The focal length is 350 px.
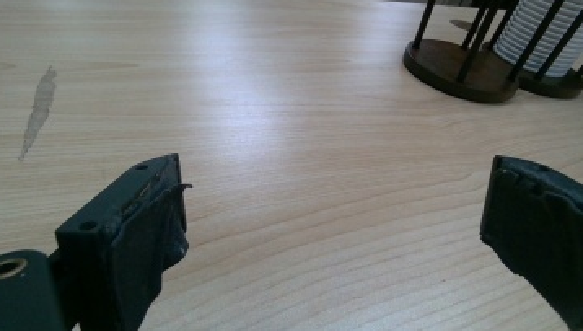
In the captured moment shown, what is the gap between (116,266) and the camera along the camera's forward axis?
0.206 ft

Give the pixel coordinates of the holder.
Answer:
(456,61)

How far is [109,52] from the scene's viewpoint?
0.852ft

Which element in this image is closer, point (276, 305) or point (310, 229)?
point (276, 305)

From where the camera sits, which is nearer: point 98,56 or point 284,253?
point 284,253

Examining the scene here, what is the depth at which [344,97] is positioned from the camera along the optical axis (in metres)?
0.268

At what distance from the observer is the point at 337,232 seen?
168 millimetres

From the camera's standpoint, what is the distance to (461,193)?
0.675 feet

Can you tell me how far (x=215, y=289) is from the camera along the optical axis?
13.7 cm

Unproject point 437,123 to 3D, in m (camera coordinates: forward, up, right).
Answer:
(0.264, 0.032, 0.110)

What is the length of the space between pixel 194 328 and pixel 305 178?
3.73 inches

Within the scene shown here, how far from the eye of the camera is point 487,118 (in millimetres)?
284

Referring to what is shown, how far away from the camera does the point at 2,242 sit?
13.7 cm

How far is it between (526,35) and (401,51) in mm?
118

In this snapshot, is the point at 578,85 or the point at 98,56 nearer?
the point at 98,56

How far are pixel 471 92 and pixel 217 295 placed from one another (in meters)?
0.266

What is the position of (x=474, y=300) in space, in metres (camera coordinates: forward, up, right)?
(0.151, -0.059, 0.080)

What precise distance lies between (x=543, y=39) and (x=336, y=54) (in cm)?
19.7
